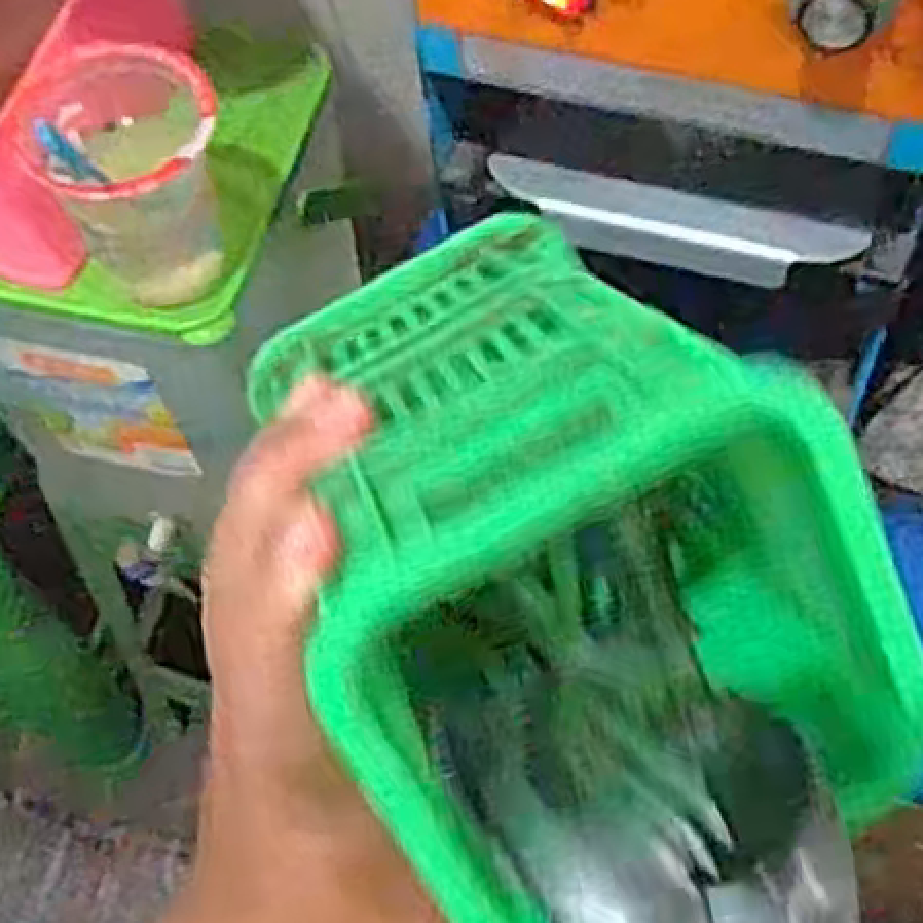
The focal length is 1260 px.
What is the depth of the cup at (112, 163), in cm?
61.6
